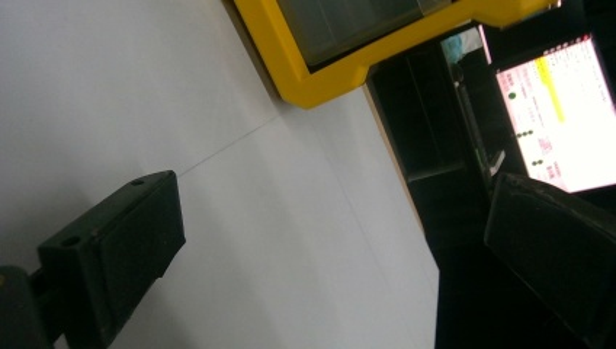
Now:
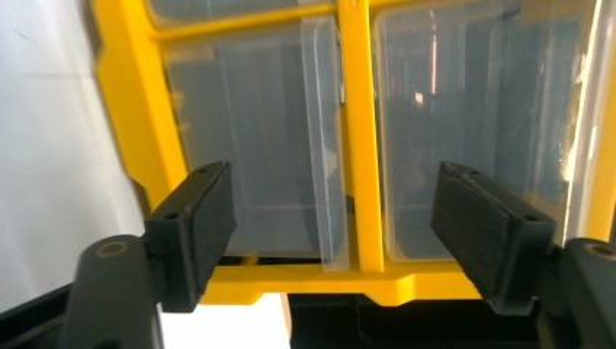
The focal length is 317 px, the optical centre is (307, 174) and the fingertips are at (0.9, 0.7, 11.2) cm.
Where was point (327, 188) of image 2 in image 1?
out of view
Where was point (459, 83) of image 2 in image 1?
out of view
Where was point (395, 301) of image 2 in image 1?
[521, 8]
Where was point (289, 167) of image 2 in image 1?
out of view
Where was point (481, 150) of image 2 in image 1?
out of view
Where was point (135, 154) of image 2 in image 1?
out of view
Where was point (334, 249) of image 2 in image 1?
out of view
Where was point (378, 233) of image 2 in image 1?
out of view
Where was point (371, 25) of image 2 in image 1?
out of view
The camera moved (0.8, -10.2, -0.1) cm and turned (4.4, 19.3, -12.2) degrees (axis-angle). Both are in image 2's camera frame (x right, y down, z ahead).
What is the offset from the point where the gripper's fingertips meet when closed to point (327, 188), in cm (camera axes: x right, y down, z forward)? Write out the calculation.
In image 1: out of view, so can't triangulate
Estimated depth ≈ 14.5 cm
Right of the camera = (x − centre x) × depth ÷ focal length = (327 − 307) × 14.5 ÷ 317 = 0.9 cm
Down from the camera = (y − centre y) × depth ÷ focal length = (188 − 174) × 14.5 ÷ 317 = 0.6 cm
From the fingertips = (right, down, depth) − fingertips = (0.9, 0.6, 14.5) − (0.9, 0.7, 11.2) = (0.0, -0.1, 3.3) cm
Is that point where the fingertips would close? no
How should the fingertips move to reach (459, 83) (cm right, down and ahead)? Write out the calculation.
In image 1: out of view, so can't triangulate
Estimated depth ≈ 12.8 cm
Right of the camera = (x − centre x) × depth ÷ focal length = (459 − 307) × 12.8 ÷ 317 = 6.1 cm
Down from the camera = (y − centre y) × depth ÷ focal length = (83 − 174) × 12.8 ÷ 317 = -3.7 cm
From the fingertips = (right, down, depth) − fingertips = (6.1, -3.7, 12.8) − (0.9, 0.7, 11.2) = (5.2, -4.4, 1.6) cm
Is that point where the fingertips would close? no
